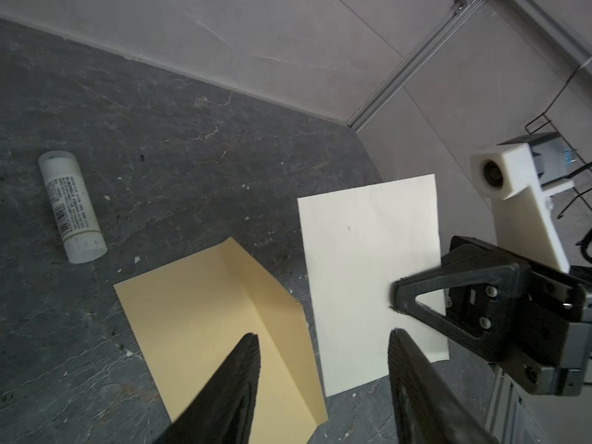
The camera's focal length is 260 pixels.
Which way is the white glue stick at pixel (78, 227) from the fingertips, left or right, and how far? Reply in plain English.
That's 20.4 cm left.
What advance is still needed to bring the fingertips level with the white glue stick? Reply in plain English.
12.4 cm from the fingertips.
